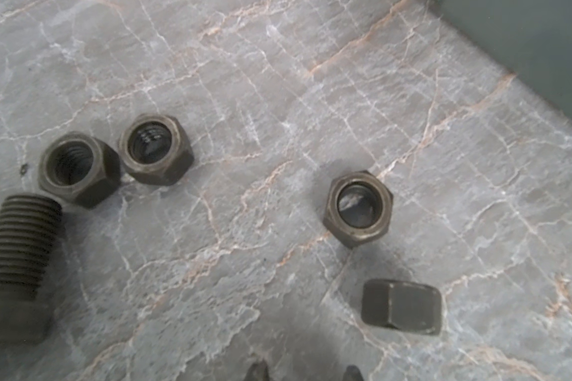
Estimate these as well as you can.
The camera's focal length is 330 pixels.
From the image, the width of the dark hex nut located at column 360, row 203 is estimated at 2.1 centimeters.
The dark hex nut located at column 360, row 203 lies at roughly 11.7 centimeters from the camera.
